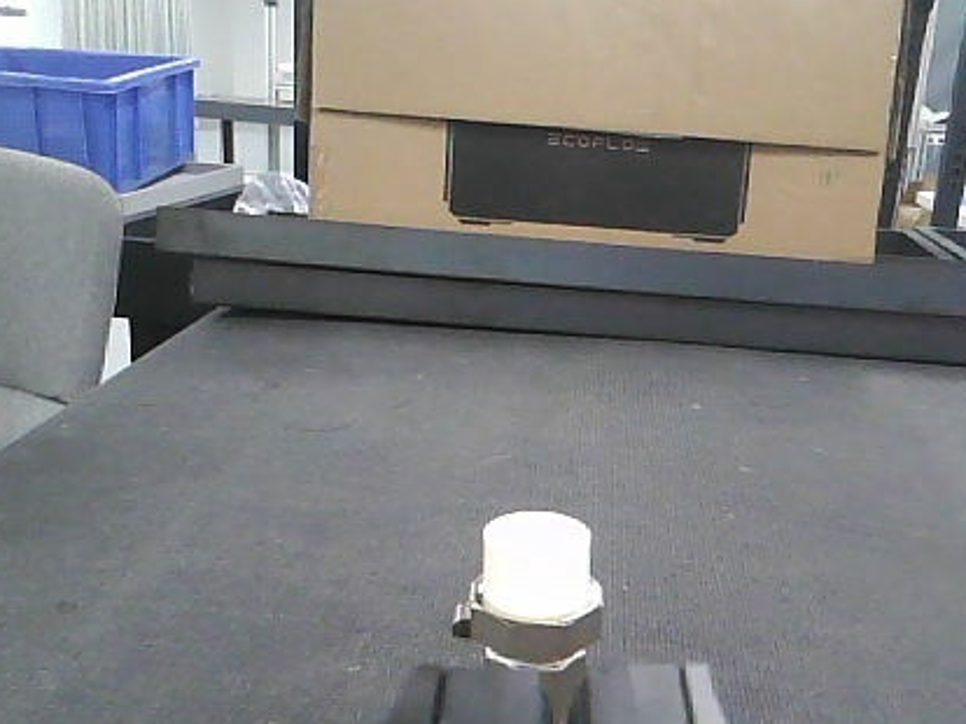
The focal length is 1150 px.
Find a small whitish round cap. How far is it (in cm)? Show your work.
Pixel: (537, 552)
Opposite edges: (484, 566), (589, 566)
Size in pixels = 589 - 484 = 105 px
True size: about 3.1 cm
Distance from the camera = focal length * true size / size in pixels = 1150 * 3.1 / 105 = 34.0 cm
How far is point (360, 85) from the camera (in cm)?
91.3
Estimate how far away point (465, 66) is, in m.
0.904
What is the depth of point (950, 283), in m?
0.902
